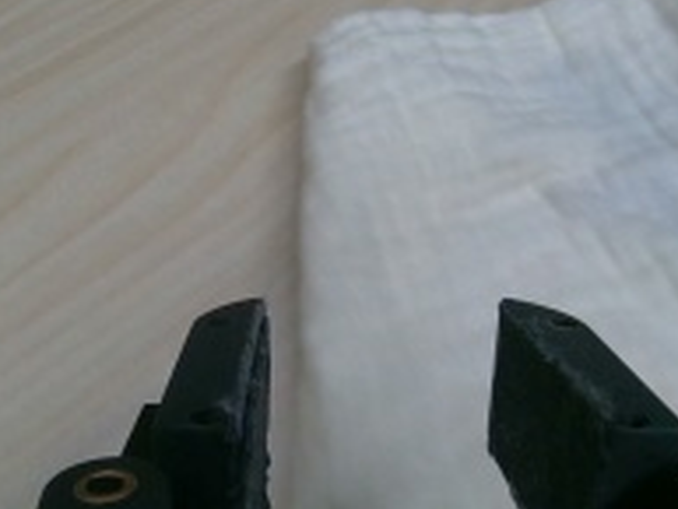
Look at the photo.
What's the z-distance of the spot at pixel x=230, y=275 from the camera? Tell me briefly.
Its depth is about 0.178 metres.
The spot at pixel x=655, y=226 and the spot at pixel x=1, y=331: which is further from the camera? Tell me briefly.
Probably the spot at pixel x=655, y=226.
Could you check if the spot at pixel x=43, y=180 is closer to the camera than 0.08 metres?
No
